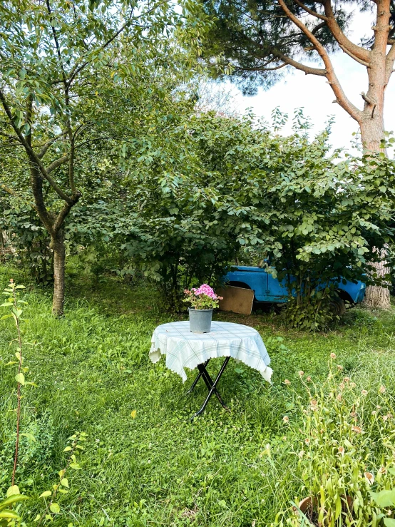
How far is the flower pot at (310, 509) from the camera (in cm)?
164.9
